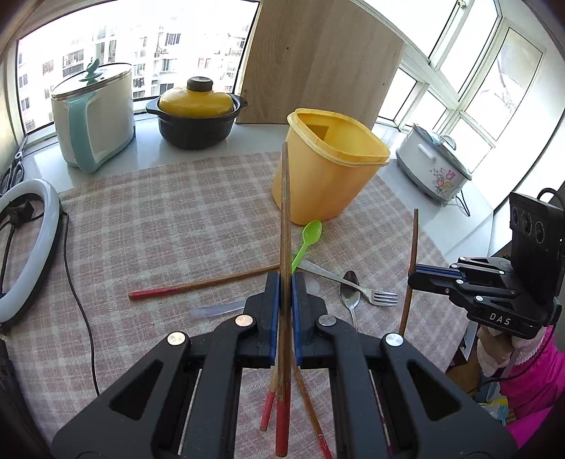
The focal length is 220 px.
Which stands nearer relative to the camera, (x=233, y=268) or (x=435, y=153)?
(x=233, y=268)

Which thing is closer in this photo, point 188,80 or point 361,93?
point 188,80

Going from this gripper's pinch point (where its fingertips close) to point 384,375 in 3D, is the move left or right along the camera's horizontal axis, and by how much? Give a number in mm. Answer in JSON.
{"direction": "right", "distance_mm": 35}

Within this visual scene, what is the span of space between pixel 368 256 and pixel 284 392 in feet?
0.92

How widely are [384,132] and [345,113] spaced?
34.2 centimetres

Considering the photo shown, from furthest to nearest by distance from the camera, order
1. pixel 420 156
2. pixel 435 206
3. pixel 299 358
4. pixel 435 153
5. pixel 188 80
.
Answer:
pixel 435 206
pixel 420 156
pixel 435 153
pixel 188 80
pixel 299 358

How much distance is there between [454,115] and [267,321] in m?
1.94

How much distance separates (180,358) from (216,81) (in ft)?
2.03

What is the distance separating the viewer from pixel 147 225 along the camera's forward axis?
24.5 centimetres

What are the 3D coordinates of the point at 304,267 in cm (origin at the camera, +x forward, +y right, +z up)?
(28.4, 2.7, -5.8)

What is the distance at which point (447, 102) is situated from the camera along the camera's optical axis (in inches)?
39.08

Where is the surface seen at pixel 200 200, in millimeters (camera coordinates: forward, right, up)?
(298, -121, 34)

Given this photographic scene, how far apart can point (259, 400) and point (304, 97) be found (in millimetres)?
621

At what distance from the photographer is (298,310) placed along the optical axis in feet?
0.28

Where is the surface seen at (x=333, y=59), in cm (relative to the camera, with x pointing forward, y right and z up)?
(44.8, 13.3, 43.4)

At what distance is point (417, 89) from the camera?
2.663 ft

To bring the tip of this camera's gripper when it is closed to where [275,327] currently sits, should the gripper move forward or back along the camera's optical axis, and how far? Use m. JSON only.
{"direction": "back", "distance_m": 0.052}

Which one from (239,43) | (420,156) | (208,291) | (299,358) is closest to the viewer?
(299,358)

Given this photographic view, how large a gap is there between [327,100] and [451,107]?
135.2 centimetres

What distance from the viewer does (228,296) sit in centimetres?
22.9

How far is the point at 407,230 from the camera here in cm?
41.6

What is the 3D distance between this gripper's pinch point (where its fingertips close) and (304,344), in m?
0.06

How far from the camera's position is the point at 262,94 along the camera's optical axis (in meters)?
0.44

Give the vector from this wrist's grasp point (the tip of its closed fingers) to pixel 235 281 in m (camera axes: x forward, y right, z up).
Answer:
(0.112, -0.055, -0.033)

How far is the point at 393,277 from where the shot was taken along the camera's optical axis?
0.32 metres

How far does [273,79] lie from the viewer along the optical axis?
428mm
